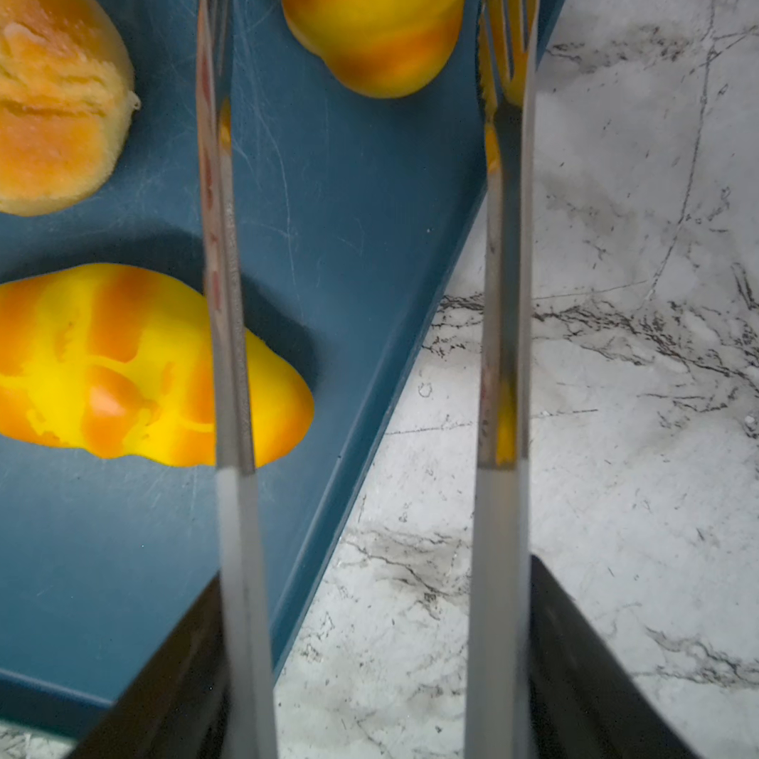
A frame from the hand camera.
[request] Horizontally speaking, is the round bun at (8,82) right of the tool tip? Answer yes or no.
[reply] No.
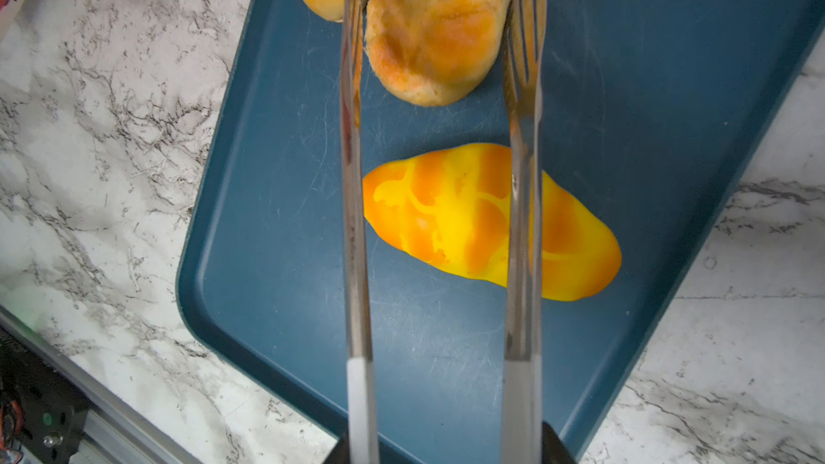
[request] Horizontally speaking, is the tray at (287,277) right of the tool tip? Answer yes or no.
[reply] No.
